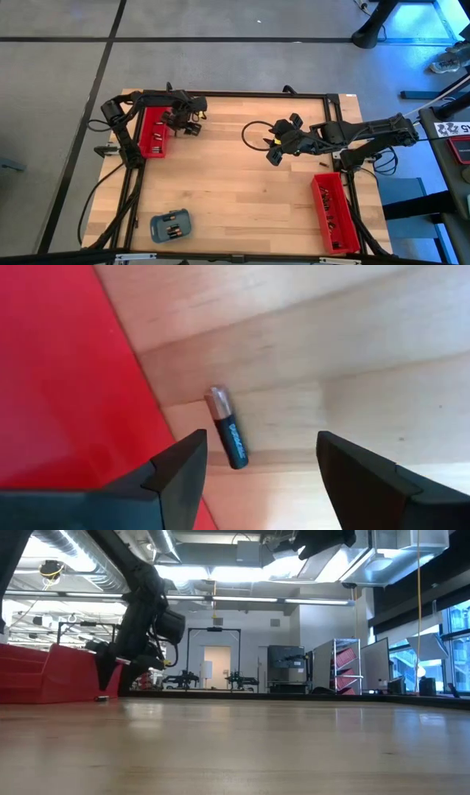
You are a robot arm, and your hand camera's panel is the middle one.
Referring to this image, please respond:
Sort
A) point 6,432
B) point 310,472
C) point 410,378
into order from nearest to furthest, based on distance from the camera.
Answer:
point 6,432 < point 410,378 < point 310,472

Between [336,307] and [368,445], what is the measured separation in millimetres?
61

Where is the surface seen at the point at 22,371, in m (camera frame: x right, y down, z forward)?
(-0.065, -0.008, 0.077)

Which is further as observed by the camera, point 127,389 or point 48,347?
point 127,389

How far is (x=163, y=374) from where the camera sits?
12.5 centimetres

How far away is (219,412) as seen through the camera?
0.12 meters

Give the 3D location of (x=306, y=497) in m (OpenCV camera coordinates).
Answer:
(0.038, 0.053, 0.136)

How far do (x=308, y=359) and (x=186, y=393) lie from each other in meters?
0.06

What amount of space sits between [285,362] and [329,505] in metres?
0.08

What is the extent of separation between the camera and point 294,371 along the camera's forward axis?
0.11 meters

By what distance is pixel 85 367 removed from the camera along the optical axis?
0.10 meters

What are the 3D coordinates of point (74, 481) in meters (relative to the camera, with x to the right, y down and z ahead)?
(-0.054, 0.028, 0.085)

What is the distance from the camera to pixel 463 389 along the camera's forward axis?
0.306 feet

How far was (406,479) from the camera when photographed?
0.211ft

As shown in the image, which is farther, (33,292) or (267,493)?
(267,493)

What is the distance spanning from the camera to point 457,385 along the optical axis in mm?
93

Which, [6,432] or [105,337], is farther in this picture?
[105,337]

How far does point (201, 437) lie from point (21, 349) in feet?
0.21

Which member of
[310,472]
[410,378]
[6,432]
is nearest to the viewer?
[6,432]

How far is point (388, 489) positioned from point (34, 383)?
0.10 metres

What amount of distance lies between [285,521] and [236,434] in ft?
0.22

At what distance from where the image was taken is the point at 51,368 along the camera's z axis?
85mm

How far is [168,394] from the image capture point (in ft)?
0.42
